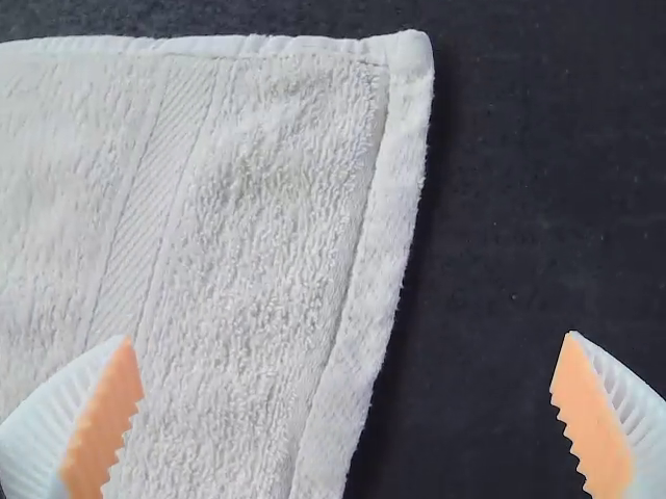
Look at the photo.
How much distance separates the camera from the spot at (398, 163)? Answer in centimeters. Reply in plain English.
Seen from the camera, the spot at (398, 163) lies at a depth of 15.7 cm.
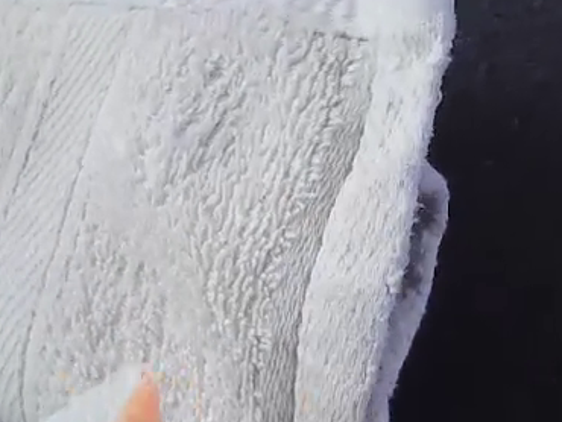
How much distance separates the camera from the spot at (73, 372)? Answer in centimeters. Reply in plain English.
Seen from the camera, the spot at (73, 372) lies at a depth of 15.2 cm.
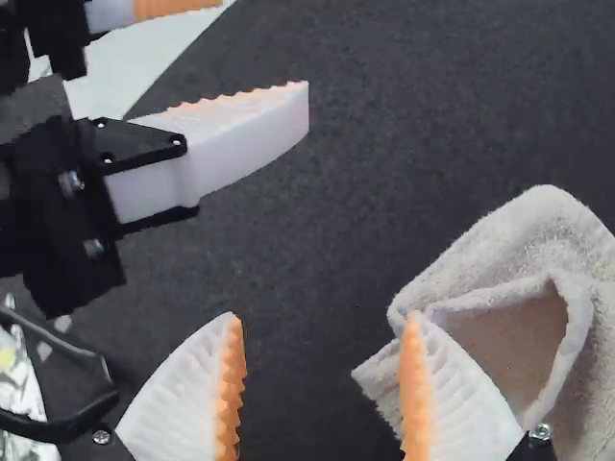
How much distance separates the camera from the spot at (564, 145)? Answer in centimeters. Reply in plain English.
Seen from the camera, the spot at (564, 145) lies at a depth of 23.9 cm.
